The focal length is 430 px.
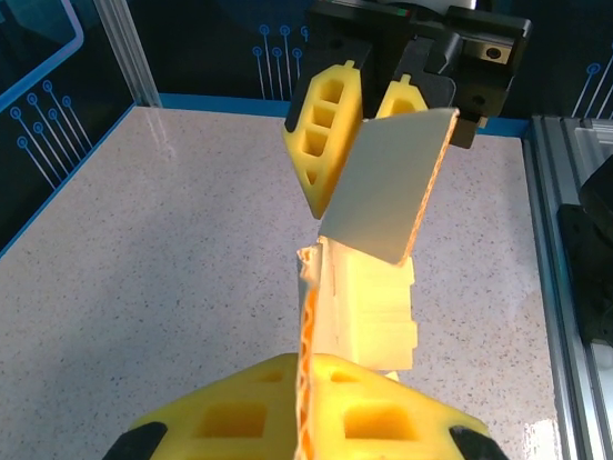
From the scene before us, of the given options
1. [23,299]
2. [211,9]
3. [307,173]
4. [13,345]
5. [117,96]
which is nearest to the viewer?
[307,173]

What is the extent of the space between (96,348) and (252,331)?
0.595 feet

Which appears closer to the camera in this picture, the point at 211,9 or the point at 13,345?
the point at 13,345

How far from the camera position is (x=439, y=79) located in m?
0.169

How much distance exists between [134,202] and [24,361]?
0.849ft

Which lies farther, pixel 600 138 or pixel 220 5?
pixel 220 5

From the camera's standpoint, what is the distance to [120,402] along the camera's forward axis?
1.475ft

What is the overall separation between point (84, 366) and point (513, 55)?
0.503 metres

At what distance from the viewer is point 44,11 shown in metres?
0.636

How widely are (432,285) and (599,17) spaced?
1.460 ft

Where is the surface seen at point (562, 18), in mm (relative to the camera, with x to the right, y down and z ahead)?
(361, -298, 601)

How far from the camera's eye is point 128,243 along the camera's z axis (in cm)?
59.7

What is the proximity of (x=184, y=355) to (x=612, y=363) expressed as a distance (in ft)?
1.467

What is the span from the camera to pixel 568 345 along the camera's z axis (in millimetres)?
457

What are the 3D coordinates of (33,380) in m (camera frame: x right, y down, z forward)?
(-0.301, 0.166, 0.473)

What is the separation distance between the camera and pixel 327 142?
7.18 inches

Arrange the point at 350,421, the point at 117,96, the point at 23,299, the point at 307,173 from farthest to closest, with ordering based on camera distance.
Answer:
1. the point at 117,96
2. the point at 23,299
3. the point at 307,173
4. the point at 350,421

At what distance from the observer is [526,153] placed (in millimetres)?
667

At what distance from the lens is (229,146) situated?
73.0cm

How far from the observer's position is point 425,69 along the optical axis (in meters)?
0.171

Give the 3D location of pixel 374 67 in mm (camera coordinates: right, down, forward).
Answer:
(31, -75, 197)

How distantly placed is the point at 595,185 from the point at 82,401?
57.4 centimetres
